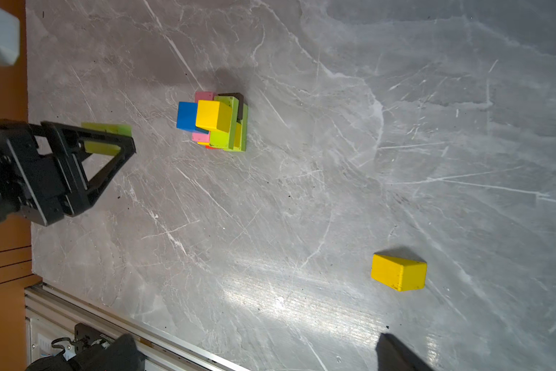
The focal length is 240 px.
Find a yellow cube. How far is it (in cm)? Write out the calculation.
Position in the image: (214, 113)
Edges: (196, 113), (231, 118)
Apparent size = sqrt((231 - 196)**2 + (118 - 113)**2) = 35 px
Physical size ~ 4.2 cm
Distance from the camera = focal length * physical size / apparent size = 240 * 4.2 / 35 = 28.8 cm
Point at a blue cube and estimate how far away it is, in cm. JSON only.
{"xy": [187, 107], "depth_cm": 29.6}
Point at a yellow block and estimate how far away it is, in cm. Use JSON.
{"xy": [400, 273], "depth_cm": 26.3}
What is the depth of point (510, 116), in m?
0.24
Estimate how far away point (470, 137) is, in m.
0.25
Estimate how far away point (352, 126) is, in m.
0.29
